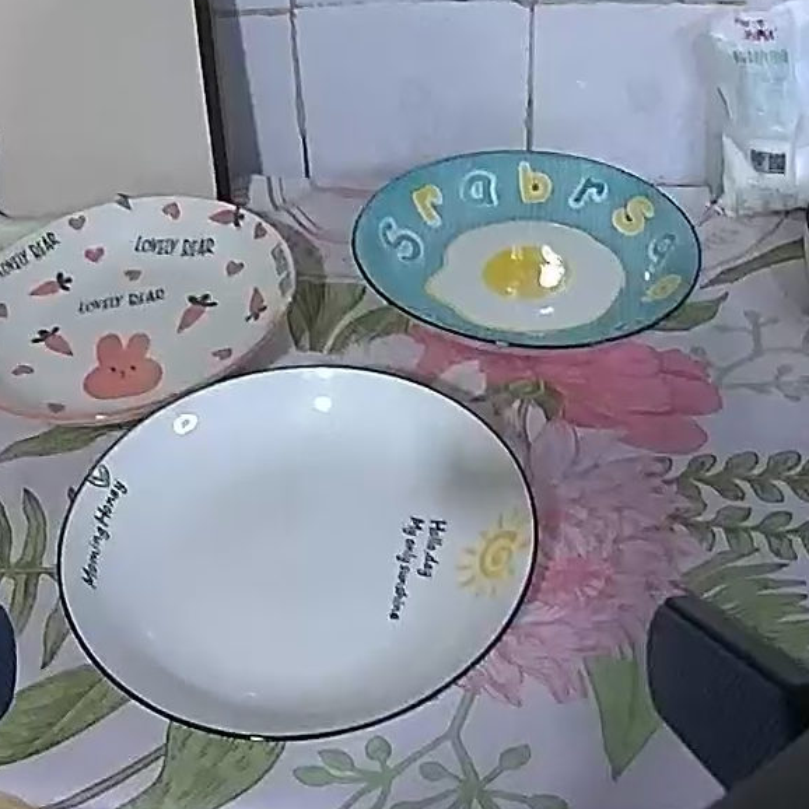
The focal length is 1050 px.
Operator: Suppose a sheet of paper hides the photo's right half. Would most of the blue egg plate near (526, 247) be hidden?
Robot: yes
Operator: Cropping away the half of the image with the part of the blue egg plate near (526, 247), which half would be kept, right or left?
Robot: left
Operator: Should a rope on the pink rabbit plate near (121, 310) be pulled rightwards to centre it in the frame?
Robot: yes
